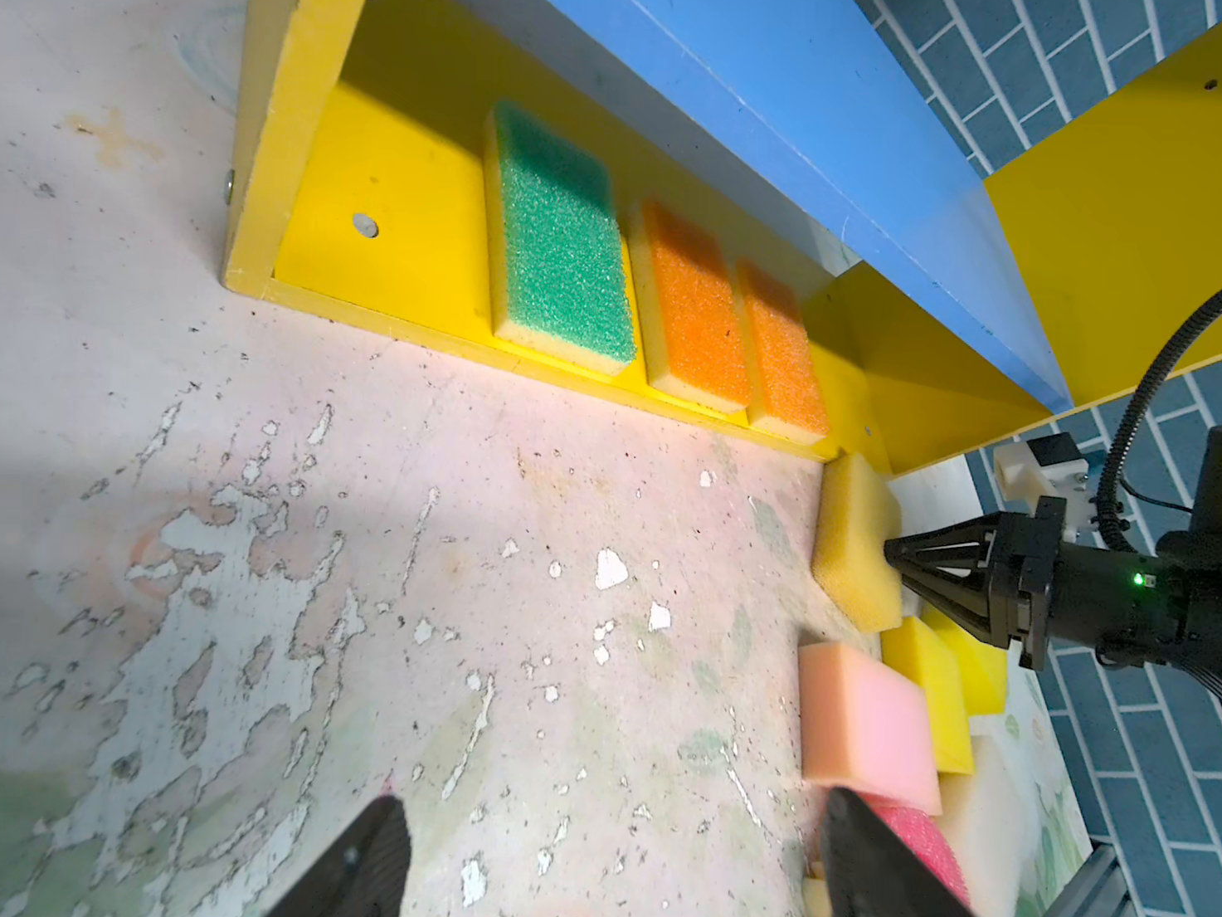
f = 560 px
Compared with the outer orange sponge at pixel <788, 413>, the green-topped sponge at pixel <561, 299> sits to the left in the photo.
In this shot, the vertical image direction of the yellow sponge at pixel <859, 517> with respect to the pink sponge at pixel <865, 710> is up.
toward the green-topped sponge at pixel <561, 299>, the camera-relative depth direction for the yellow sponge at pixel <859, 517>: closer
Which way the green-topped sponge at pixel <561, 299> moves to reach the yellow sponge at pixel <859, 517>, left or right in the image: right.
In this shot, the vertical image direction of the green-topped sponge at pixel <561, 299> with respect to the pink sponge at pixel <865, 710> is up.
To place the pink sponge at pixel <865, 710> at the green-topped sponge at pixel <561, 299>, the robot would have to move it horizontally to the left in the image.
